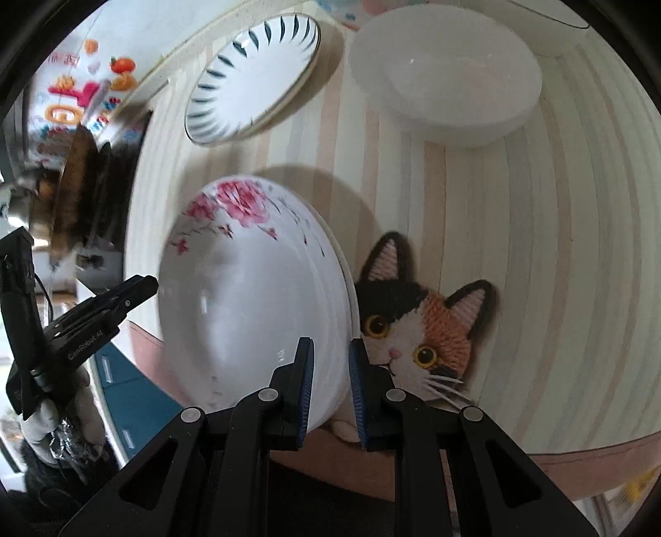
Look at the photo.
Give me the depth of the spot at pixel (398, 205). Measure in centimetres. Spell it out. sixteen centimetres
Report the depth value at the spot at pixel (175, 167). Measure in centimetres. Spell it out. twenty-seven centimetres
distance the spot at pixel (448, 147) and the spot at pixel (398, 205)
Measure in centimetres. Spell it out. six centimetres
